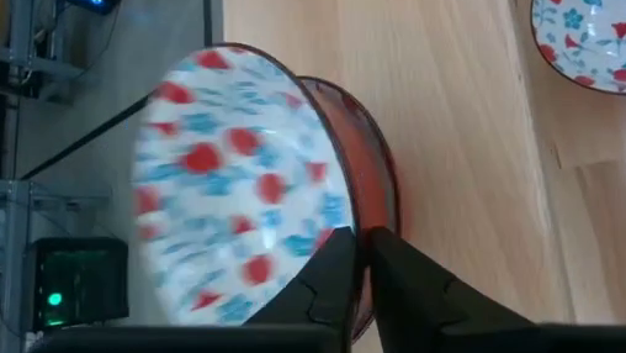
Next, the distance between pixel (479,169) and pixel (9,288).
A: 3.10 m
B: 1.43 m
A
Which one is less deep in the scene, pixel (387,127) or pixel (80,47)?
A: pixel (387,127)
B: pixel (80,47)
A
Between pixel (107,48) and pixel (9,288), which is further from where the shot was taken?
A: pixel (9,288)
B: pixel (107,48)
B
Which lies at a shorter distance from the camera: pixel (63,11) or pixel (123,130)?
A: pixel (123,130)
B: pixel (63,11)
A
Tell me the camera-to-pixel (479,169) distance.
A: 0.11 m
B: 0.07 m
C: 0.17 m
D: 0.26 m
C
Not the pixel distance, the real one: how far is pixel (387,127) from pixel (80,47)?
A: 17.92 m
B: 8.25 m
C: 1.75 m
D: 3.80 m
D
